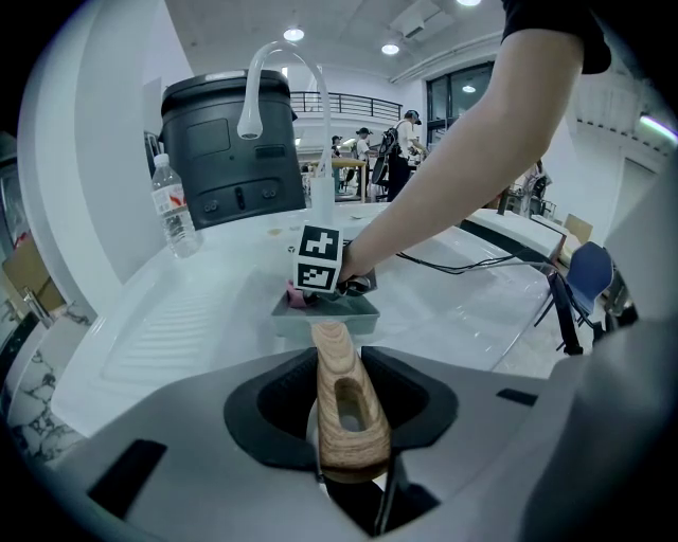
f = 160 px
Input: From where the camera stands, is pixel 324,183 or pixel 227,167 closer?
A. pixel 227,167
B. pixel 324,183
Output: B
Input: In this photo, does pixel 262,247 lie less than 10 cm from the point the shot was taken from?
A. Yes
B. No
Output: B
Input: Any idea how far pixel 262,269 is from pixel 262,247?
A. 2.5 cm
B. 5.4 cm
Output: B
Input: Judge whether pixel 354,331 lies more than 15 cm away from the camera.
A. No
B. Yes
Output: B
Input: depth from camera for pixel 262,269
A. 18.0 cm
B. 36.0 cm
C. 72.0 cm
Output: B
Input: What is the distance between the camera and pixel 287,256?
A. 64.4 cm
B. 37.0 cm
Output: B
